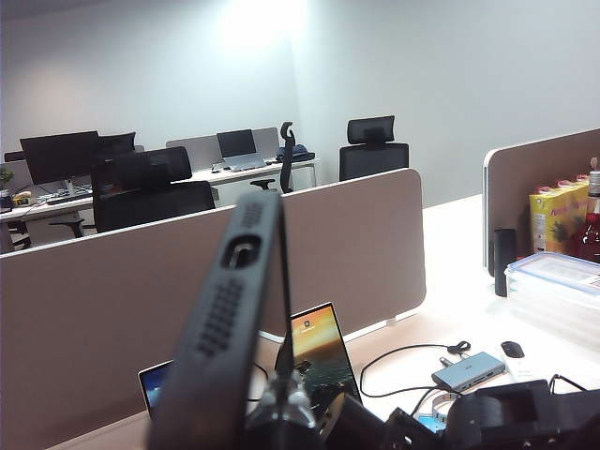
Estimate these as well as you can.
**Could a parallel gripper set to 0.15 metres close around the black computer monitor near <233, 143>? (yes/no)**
No.

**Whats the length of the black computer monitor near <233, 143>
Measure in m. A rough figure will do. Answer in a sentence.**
In the real world, the longest dimension of the black computer monitor near <233, 143> is about 0.36 metres.

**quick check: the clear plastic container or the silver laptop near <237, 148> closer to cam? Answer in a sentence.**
Of the two, the clear plastic container and the silver laptop near <237, 148>, the one nearest the camera is the clear plastic container.

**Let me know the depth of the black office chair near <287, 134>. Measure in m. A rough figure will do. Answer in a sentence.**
The scene depth at the black office chair near <287, 134> is 4.04 metres.

